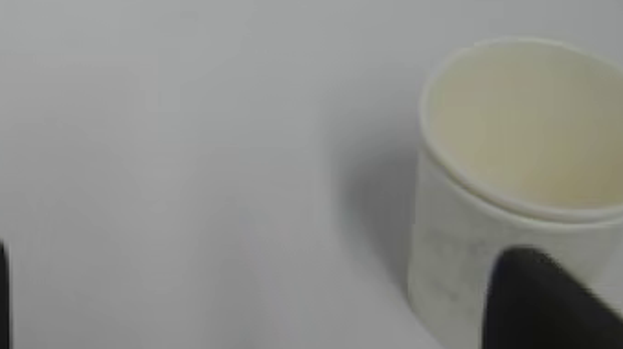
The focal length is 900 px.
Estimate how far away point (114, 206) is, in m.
0.333
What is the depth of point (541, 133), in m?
0.292
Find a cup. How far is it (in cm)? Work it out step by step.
Pixel: (552, 149)
Edge pixels: (412, 302), (604, 61)
Apparent span = sqrt((604 - 412)^2 + (302 - 61)^2) = 308 px
Real span: about 9.9 cm
Depth = focal length * real span / apparent span = 900 * 9.9 / 308 = 28.9 cm
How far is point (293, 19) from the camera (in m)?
0.423
